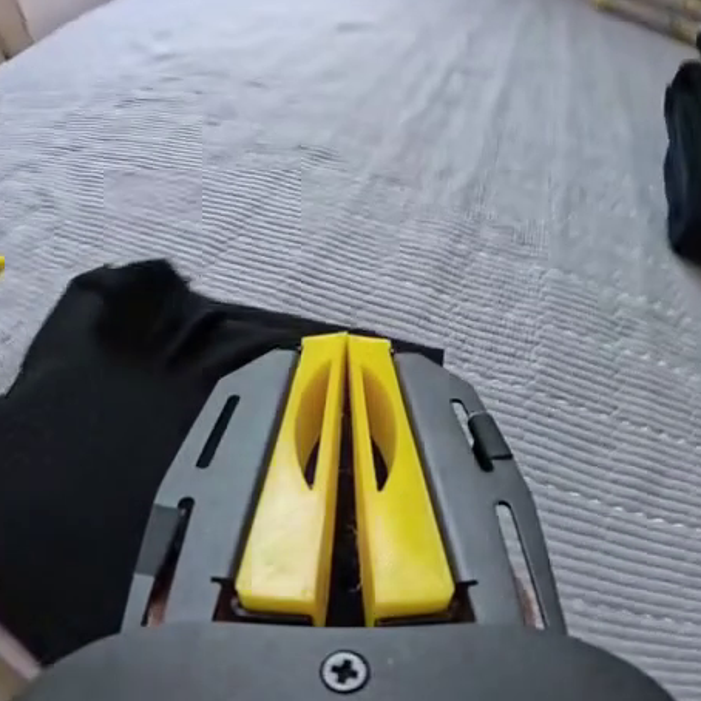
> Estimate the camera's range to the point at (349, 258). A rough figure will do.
14 in or so.
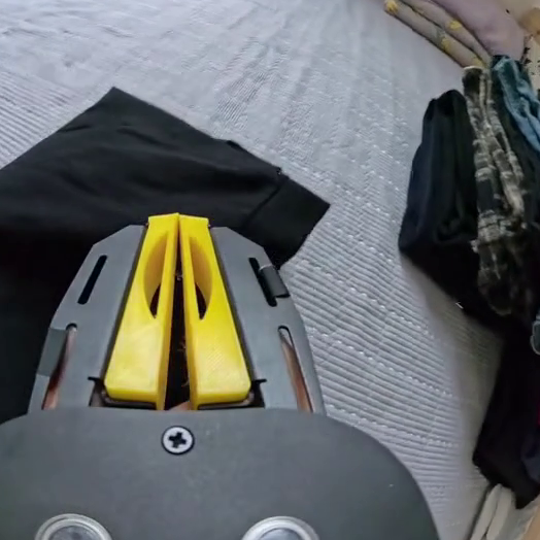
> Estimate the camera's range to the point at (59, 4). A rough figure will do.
12 in or so.
